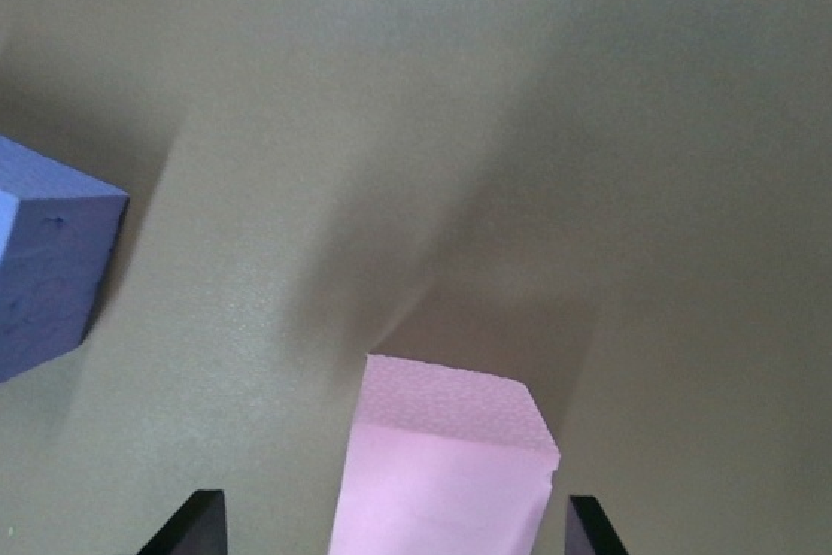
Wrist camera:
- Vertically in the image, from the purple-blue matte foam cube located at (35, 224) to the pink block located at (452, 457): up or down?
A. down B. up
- A.
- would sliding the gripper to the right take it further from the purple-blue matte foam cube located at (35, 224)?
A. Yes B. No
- A.
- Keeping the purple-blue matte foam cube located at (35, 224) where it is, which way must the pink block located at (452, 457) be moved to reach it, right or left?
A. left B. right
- A.
